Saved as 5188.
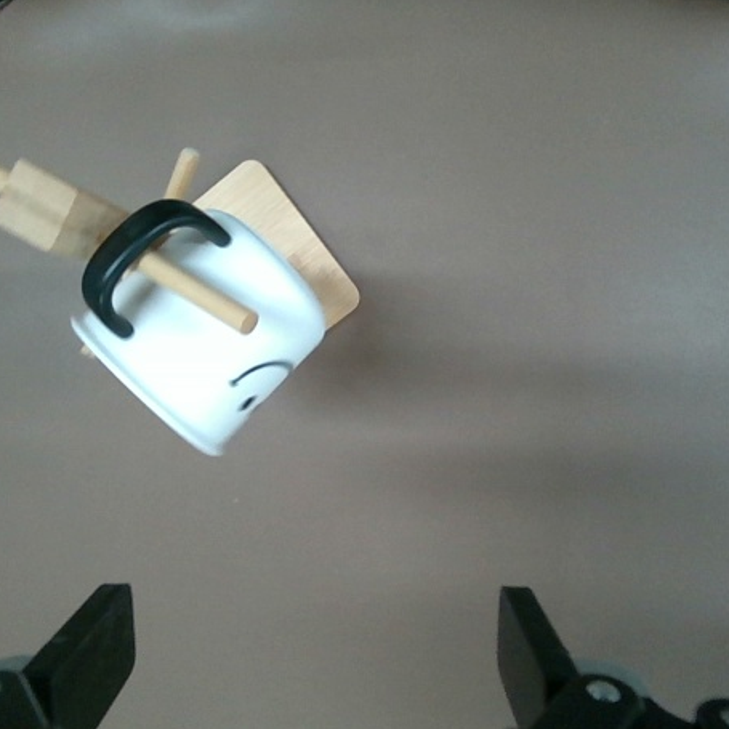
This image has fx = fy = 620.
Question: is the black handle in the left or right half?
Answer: left

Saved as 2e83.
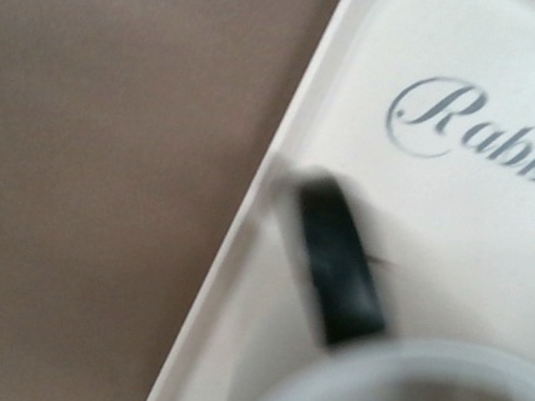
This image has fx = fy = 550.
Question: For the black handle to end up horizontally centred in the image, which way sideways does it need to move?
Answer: left

